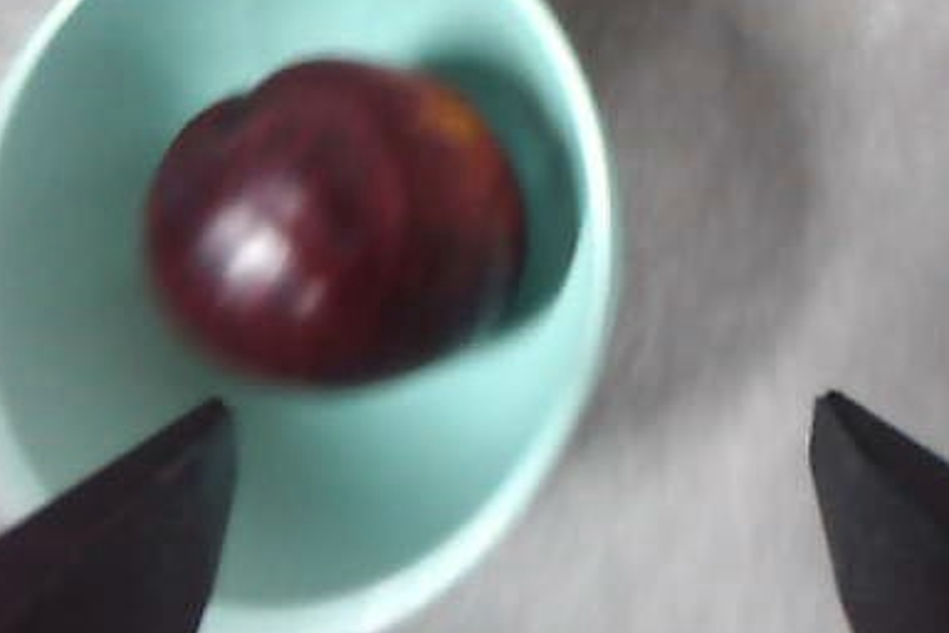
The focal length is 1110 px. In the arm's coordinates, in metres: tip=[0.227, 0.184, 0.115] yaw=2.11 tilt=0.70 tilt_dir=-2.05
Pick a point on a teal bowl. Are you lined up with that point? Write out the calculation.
Teal bowl: at (376, 490)
Where the gripper would land if lowered vertically: (716, 422)
Error right in the image ≈ -0.054 m
Error up in the image ≈ -0.012 m
Image right, in the arm's axes = (cos(yaw), sin(yaw)) = (cos(2.11), sin(2.11)) = (-0.513, 0.858)
Image up, in the arm's axes = (-sin(yaw), cos(yaw)) = (-0.858, -0.513)
Move = error right · image right + error up · image up = -0.054 · (-0.513, 0.858) + (-0.012) · (-0.858, -0.513) = (0.038, -0.040) m
New position = tip + move = (0.227, 0.184) + (0.038, -0.040) = (0.265, 0.144) m
Length of the move = √(0.038² + (-0.040)²) = 0.055 m
Lined up (within 0.02 m)? 0.055 ≥ 0.02, so no
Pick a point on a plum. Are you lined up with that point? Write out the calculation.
Plum: at (337, 216)
Where the gripper would land if lowered vertically: (716, 422)
Error right in the image ≈ -0.041 m
Error up in the image ≈ 0.030 m
Image right, in the arm's axes = (cos(yaw), sin(yaw)) = (cos(2.11), sin(2.11)) = (-0.513, 0.858)
Image up, in the arm's axes = (-sin(yaw), cos(yaw)) = (-0.858, -0.513)
Move = error right · image right + error up · image up = -0.041 · (-0.513, 0.858) + 0.030 · (-0.858, -0.513) = (-0.005, -0.051) m
New position = tip + move = (0.227, 0.184) + (-0.005, -0.051) = (0.222, 0.133) m
Length of the move = √((-0.005)² + (-0.051)²) = 0.051 m
Lined up (within 0.02 m)? 0.051 ≥ 0.02, so no
